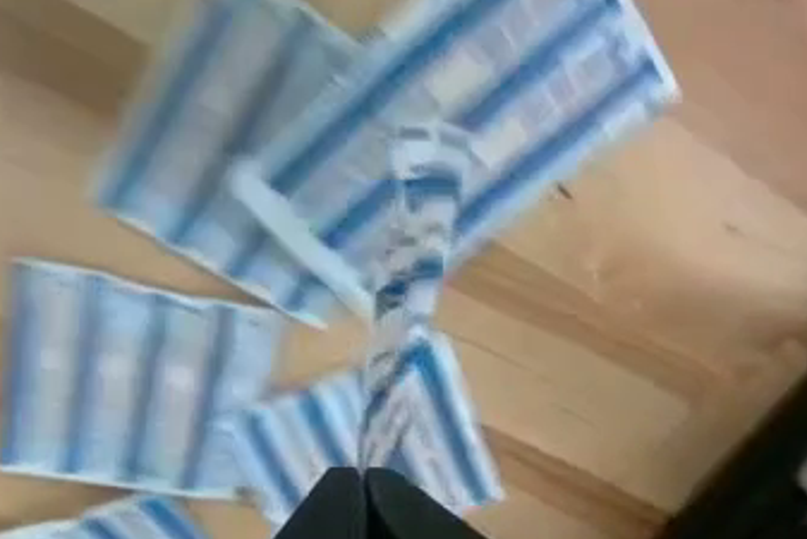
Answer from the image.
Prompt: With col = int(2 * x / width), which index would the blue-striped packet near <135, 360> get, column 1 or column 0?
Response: column 0

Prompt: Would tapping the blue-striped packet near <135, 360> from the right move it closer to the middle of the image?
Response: no

